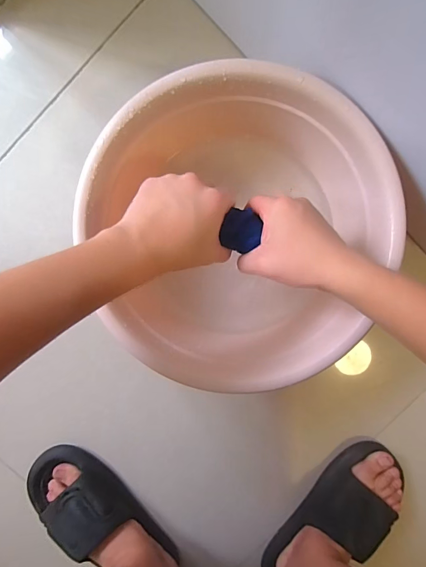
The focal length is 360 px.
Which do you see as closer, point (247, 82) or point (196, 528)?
point (247, 82)

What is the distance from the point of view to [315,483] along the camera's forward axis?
562 millimetres

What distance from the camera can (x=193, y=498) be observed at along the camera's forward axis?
22.78 inches

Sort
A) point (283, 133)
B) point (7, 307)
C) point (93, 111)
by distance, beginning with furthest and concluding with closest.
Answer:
point (93, 111) > point (283, 133) > point (7, 307)

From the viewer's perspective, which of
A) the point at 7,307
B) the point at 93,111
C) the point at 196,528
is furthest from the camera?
the point at 196,528

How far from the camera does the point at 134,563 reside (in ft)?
1.532

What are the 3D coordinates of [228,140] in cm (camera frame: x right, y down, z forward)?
(2.1, -19.1, 48.5)

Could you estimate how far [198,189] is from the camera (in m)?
0.332

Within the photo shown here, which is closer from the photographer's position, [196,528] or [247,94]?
[247,94]

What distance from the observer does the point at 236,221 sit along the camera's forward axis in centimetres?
35.7

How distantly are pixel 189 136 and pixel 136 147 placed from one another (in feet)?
0.277

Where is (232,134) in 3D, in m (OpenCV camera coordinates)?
(0.025, -0.197, 0.479)

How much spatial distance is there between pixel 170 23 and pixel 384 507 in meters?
0.746

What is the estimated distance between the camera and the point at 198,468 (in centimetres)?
57.8

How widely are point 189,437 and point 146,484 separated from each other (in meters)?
0.101

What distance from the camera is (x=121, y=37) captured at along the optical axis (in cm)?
50.8

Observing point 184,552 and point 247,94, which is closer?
point 247,94

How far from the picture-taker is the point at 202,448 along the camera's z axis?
575 millimetres

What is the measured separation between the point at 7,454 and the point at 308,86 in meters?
0.662

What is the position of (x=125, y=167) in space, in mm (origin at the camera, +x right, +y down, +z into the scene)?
(-101, -134, 422)

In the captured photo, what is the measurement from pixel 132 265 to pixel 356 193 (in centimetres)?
28.5

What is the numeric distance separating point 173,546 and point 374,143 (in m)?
0.654

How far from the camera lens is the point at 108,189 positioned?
41.3cm
